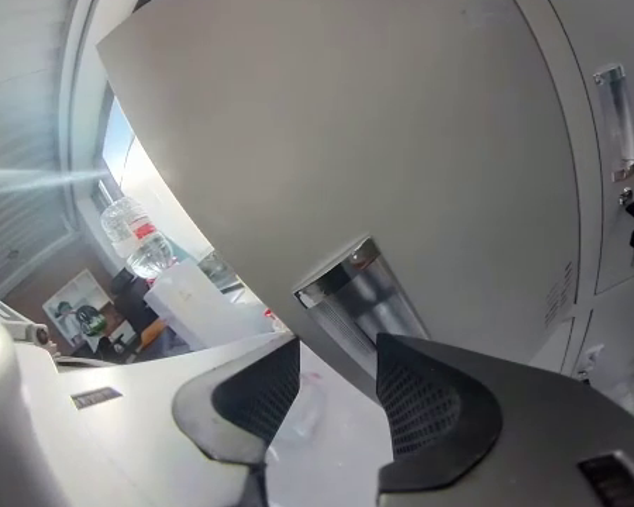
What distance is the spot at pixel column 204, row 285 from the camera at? It's roughly 1.152m from the lens.
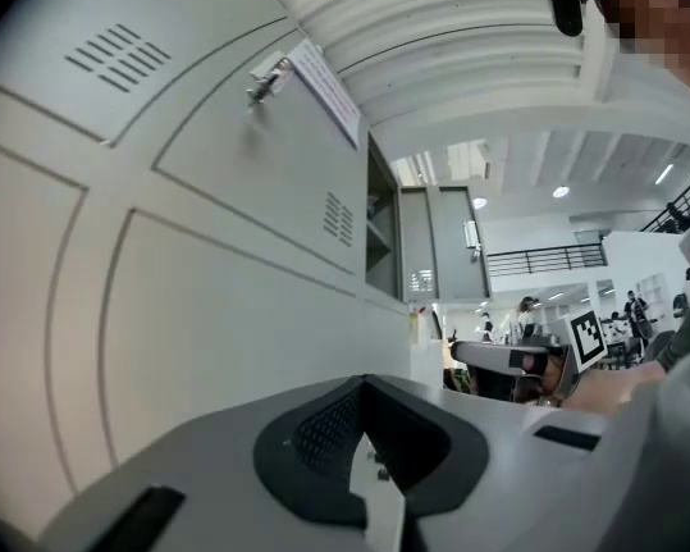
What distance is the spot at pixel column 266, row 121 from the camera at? It's roughly 0.171m from the lens.
